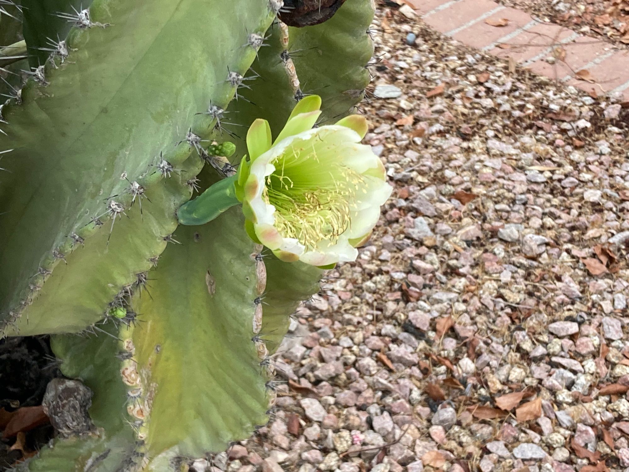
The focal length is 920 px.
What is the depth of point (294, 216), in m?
0.775
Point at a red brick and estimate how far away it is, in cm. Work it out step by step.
Location: (532, 42)
Edge pixels: (493, 54), (571, 29)
Apparent size = sqrt((571 - 493)**2 + (54 - 29)**2) = 82 px
True size ~ 17.0 cm
Distance = focal length * true size / apparent size = 920 * 17.0 / 82 = 190.7 cm
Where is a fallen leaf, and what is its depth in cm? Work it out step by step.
Location: (487, 412)
Edge pixels: (467, 409), (507, 414)
Apparent size = sqrt((507 - 467)**2 + (414 - 409)**2) = 40 px
True size ~ 5.5 cm
Distance = focal length * true size / apparent size = 920 * 5.5 / 40 = 126.5 cm
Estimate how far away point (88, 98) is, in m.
0.829
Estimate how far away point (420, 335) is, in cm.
133.3
